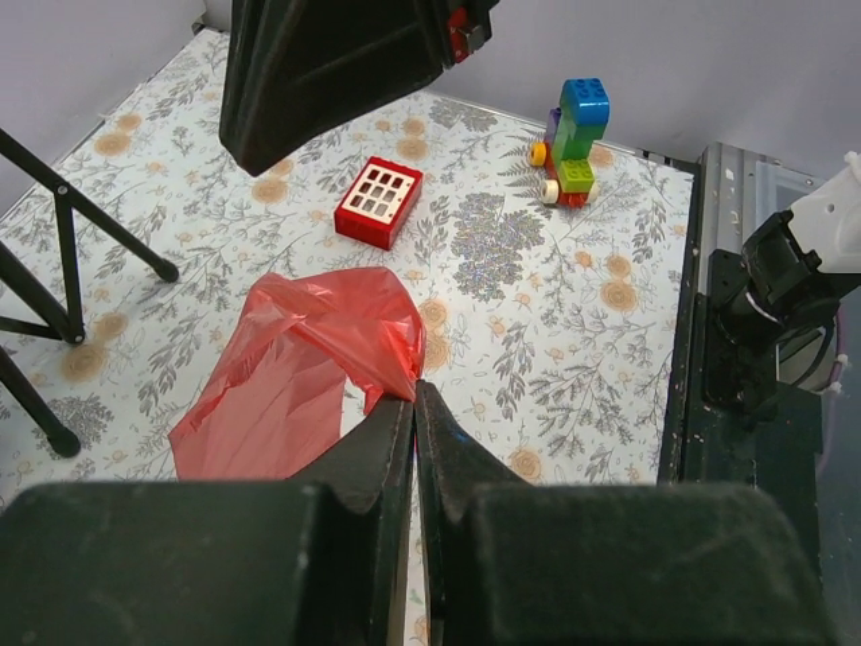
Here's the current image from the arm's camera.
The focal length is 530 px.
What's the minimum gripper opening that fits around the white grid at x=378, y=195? Approximately 0.056 m.
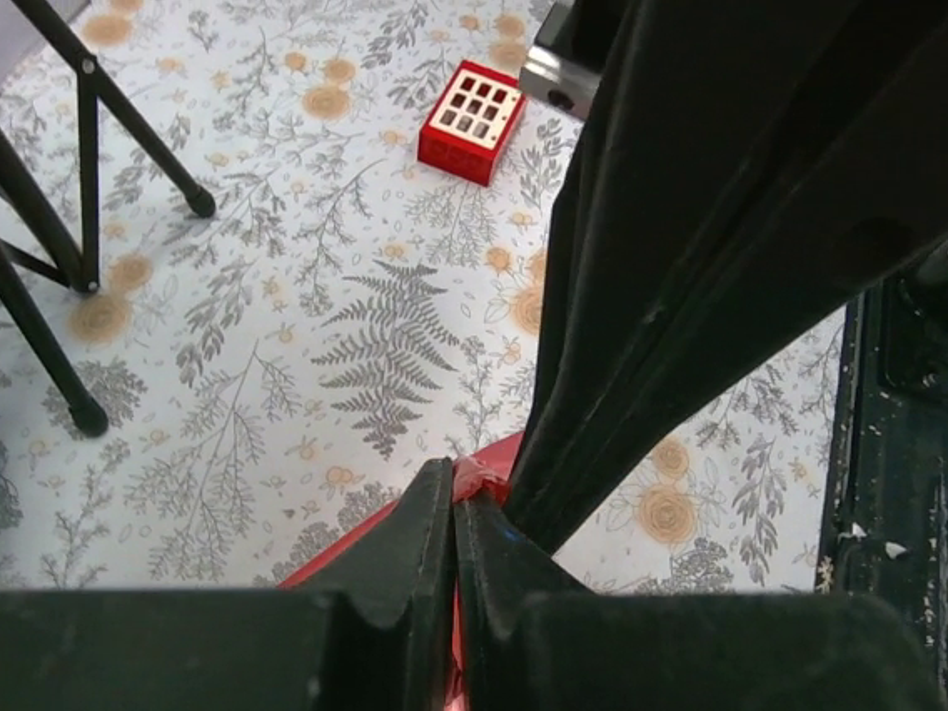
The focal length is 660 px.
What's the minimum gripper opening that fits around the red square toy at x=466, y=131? Approximately 0.065 m.
